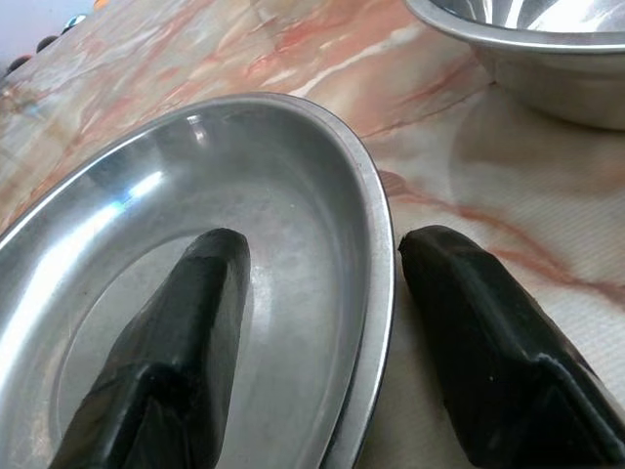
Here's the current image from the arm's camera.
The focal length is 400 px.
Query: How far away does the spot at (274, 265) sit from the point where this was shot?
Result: The depth is 13.7 centimeters.
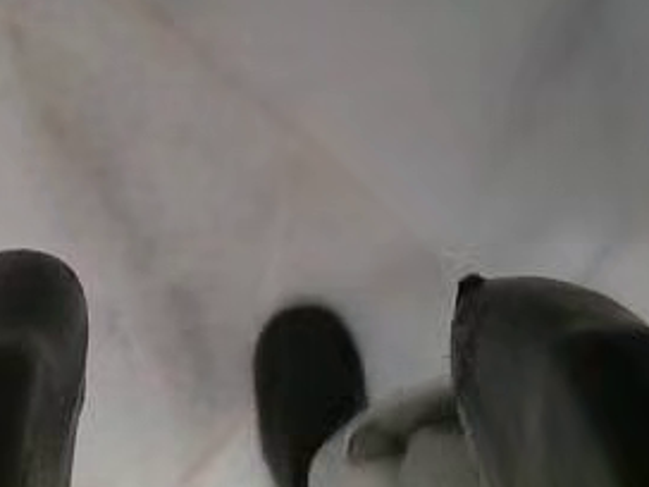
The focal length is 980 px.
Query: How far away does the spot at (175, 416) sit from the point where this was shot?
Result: The depth is 64.4 centimeters.
